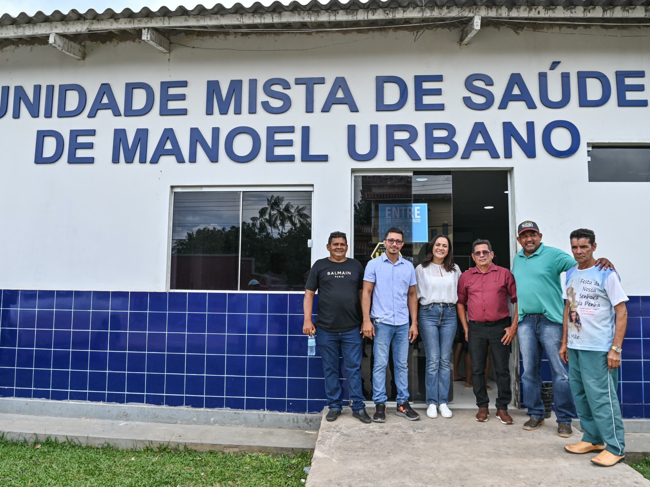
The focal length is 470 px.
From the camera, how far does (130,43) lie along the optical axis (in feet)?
17.8

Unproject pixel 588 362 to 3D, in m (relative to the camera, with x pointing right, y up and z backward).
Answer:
(1.94, -0.88, -3.51)

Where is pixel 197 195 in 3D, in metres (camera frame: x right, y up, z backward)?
(-1.42, 0.53, -5.26)

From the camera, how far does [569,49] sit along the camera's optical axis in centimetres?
503

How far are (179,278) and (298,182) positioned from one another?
1682 mm

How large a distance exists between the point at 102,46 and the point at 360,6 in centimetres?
303

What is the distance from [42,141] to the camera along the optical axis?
545 cm

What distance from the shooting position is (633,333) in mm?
4725

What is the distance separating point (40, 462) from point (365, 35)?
17.0ft

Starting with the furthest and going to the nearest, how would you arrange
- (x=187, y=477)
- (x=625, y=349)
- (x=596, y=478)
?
(x=625, y=349), (x=187, y=477), (x=596, y=478)

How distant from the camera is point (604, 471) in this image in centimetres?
322

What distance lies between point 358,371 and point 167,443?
190 cm

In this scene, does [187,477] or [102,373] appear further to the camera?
[102,373]

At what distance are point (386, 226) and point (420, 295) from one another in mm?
878

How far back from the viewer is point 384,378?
438cm

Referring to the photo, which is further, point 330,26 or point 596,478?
point 330,26

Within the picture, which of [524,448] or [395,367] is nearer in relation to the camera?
[524,448]

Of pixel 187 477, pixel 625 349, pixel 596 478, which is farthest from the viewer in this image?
pixel 625 349

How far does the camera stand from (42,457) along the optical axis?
4.22m

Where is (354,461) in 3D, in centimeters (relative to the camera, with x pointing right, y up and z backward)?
(21, -158, -344)

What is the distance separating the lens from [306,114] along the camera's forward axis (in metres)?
5.14

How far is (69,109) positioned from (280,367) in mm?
3796

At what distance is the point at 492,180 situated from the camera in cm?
592
